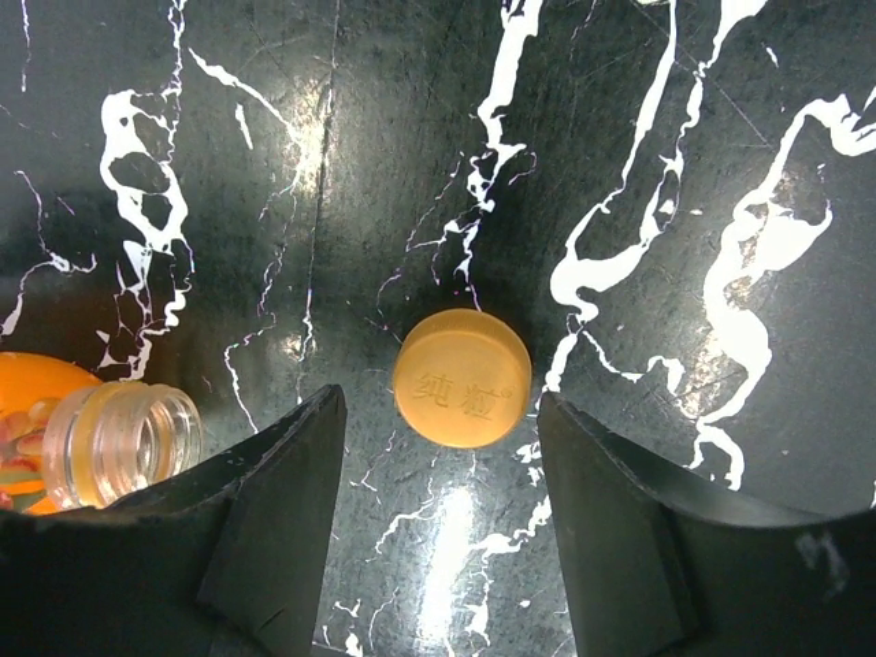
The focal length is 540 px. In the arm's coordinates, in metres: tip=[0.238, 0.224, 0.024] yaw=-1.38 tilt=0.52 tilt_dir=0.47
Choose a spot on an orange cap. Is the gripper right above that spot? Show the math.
Orange cap: pixel (463, 370)
Spot straight below the gripper: (437, 404)
Offset right in the picture ≈ 0.007 m
Offset up in the picture ≈ 0.012 m
Picture right, in the arm's axes = (cos(yaw), sin(yaw)) = (cos(-1.38), sin(-1.38)) = (0.190, -0.982)
Picture up, in the arm's axes = (-sin(yaw), cos(yaw)) = (0.982, 0.190)
Move = offset right × picture right + offset up × picture up = 0.007 × (0.190, -0.982) + 0.012 × (0.982, 0.190) = (0.013, -0.005) m
New position = tip + move = (0.238, 0.224) + (0.013, -0.005) = (0.251, 0.219) m
Length of the move = √(0.013² + (-0.005)²) = 0.014 m
Lined up (within 0.02 m)? 0.014 < 0.02, so yes
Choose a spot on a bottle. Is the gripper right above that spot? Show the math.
Bottle: pixel (86, 441)
Spot straight below the gripper: (437, 404)
Offset right in the picture ≈ -0.087 m
Offset up in the picture ≈ -0.004 m
Picture right, in the arm's axes = (cos(yaw), sin(yaw)) = (cos(-1.38), sin(-1.38)) = (0.190, -0.982)
Picture up, in the arm's axes = (-sin(yaw), cos(yaw)) = (0.982, 0.190)
Move = offset right × picture right + offset up × picture up = -0.087 × (0.190, -0.982) + (-0.004) × (0.982, 0.190) = (-0.020, 0.085) m
New position = tip + move = (0.238, 0.224) + (-0.020, 0.085) = (0.218, 0.309) m
Length of the move = √((-0.020)² + 0.085²) = 0.087 m
Lined up (within 0.02 m)? 0.087 ≥ 0.02, so no
